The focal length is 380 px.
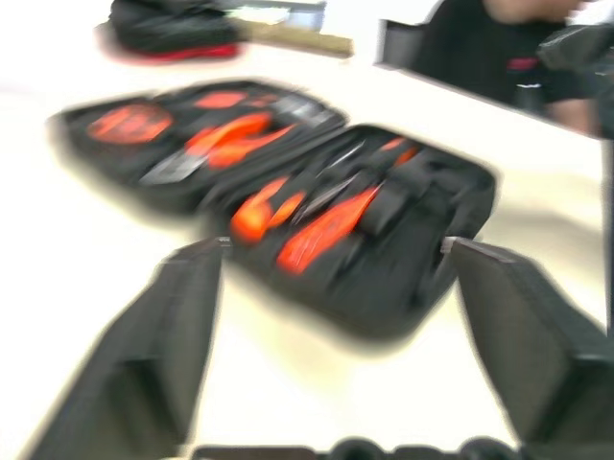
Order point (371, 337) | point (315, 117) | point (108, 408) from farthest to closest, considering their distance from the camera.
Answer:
point (315, 117) > point (371, 337) > point (108, 408)

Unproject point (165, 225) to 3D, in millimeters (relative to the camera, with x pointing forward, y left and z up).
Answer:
(228, 85, 5)

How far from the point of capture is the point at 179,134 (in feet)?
0.908

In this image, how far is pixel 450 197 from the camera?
29.4 centimetres

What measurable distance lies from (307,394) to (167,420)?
0.097 metres

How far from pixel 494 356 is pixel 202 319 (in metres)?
0.062

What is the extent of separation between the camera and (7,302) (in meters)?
0.166

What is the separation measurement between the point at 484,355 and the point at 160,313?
0.068m

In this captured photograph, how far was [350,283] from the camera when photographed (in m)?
0.204

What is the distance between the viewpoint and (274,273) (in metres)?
0.183

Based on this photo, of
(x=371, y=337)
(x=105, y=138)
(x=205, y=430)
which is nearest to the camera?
(x=205, y=430)

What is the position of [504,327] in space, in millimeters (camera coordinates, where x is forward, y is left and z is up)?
(75, -39, -19)

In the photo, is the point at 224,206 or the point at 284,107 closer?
the point at 224,206

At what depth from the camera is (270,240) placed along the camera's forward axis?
0.212m

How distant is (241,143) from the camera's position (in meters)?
0.286

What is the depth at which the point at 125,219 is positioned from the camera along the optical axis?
0.227 m

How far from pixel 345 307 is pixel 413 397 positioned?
0.048 metres

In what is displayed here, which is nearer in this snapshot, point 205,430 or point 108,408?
point 108,408

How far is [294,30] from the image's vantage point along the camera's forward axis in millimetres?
747

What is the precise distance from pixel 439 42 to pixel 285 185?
32.49 inches

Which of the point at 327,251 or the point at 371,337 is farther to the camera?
the point at 327,251

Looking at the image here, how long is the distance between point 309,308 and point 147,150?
0.160m

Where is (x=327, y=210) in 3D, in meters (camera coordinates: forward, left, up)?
(0.247, -0.013, 0.016)
